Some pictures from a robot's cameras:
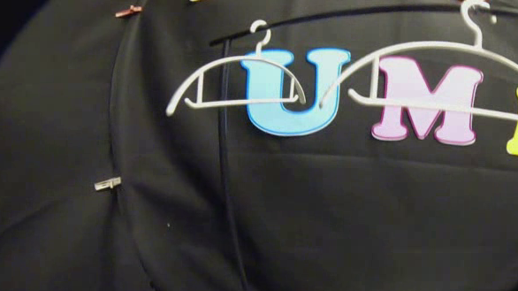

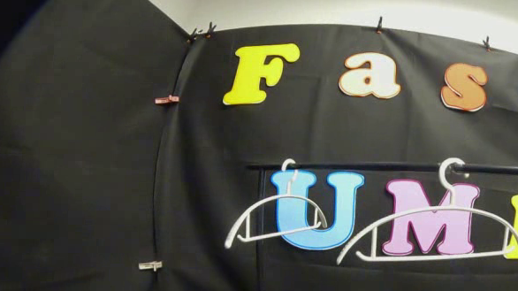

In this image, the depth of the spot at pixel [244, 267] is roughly 1038 mm.
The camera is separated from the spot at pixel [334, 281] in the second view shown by 901 mm.
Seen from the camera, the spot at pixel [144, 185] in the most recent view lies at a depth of 1117 mm.
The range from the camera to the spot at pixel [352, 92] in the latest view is 1045 mm.
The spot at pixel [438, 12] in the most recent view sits 1118 mm from the camera.
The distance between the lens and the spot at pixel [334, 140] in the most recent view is 1025 mm.
